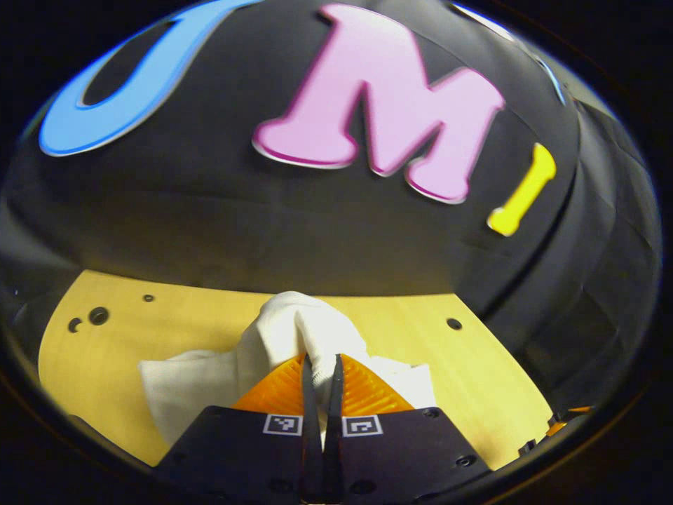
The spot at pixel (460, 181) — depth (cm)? Approximately 33.1 centimetres
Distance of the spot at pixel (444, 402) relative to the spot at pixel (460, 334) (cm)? Approximately 23.2 centimetres
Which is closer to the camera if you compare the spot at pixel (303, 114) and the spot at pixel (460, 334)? The spot at pixel (303, 114)
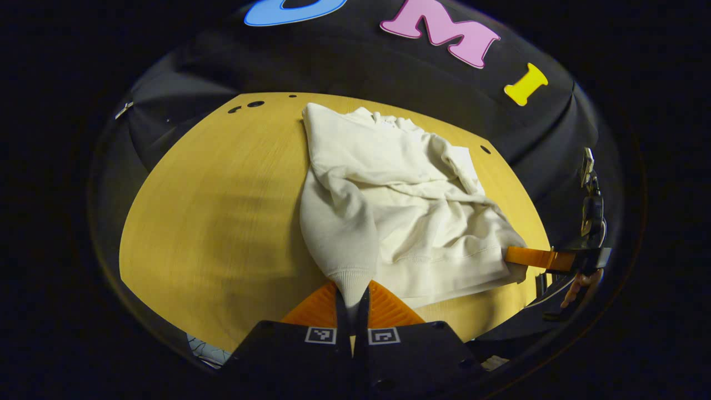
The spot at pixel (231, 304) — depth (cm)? Approximately 12.2 centimetres
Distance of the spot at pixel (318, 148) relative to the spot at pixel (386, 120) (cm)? Approximately 23.0 centimetres
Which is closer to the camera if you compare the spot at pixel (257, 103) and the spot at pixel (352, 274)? The spot at pixel (352, 274)
